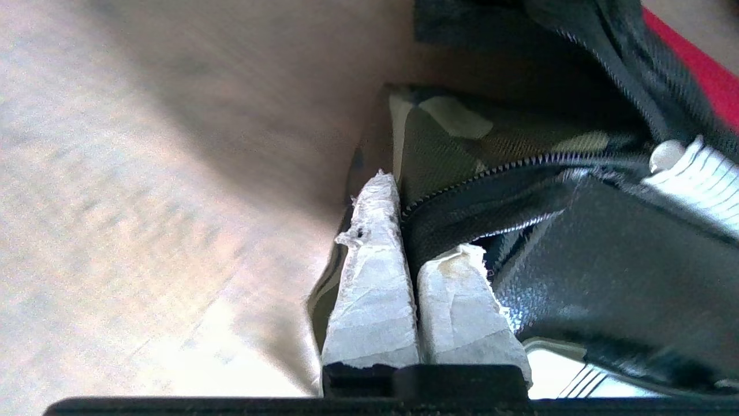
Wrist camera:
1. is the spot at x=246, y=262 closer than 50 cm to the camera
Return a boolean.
True
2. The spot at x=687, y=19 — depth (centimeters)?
About 30.3 cm.
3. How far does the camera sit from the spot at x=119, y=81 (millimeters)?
About 257 mm.
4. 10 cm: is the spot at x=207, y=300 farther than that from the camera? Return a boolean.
True
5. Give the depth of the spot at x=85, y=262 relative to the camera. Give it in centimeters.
About 30.4 cm.
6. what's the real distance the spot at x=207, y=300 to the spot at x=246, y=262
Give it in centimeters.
About 5.3 cm.
